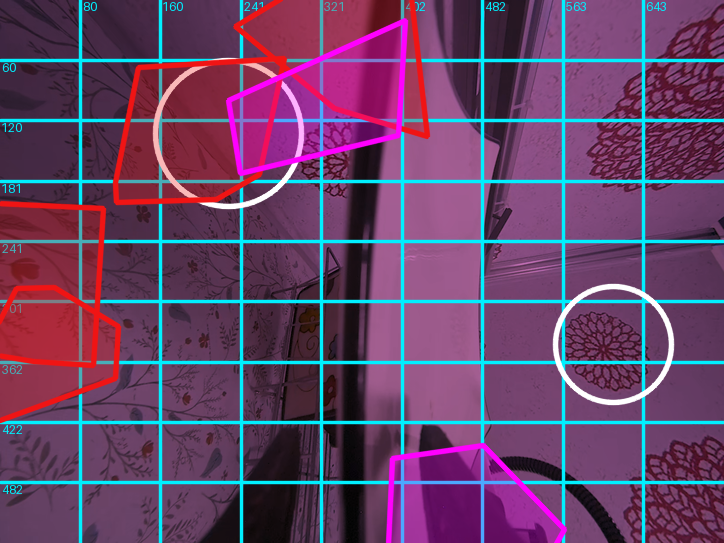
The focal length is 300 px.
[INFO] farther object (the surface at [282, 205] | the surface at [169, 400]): The surface at [282, 205]
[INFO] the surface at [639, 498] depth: 60.7 cm
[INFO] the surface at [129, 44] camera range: 32.6 cm
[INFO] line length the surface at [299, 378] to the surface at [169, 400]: 17.7 cm
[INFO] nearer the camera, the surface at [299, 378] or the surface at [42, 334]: The surface at [42, 334]
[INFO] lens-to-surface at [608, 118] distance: 46.0 cm
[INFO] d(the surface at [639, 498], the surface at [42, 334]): 94.7 cm
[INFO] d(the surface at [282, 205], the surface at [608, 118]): 55.7 cm
